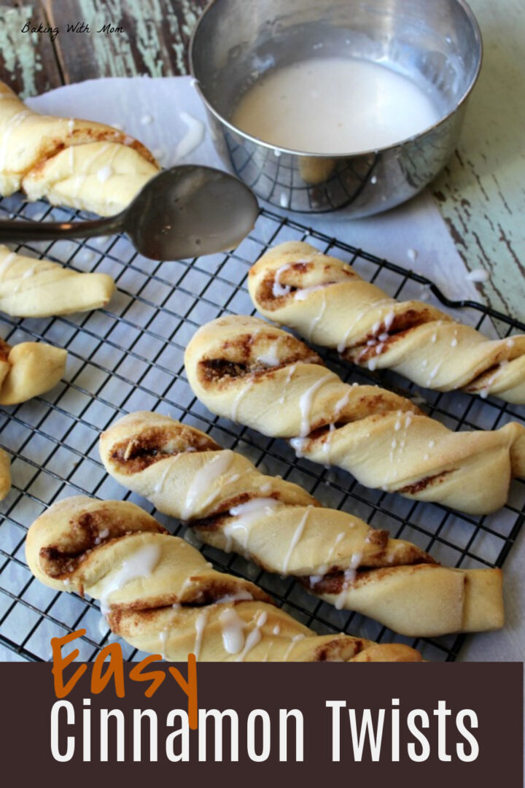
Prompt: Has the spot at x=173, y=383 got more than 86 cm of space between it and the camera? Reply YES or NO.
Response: NO.

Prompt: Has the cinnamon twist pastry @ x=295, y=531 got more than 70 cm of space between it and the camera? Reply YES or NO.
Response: NO.

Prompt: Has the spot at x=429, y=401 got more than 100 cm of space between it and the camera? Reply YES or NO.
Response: NO.

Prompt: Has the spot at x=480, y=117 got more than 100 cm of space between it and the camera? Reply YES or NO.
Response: NO.

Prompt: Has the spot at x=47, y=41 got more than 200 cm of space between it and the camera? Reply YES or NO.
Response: NO.

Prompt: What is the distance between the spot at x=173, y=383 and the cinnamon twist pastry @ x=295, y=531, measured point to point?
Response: 9.3 cm.

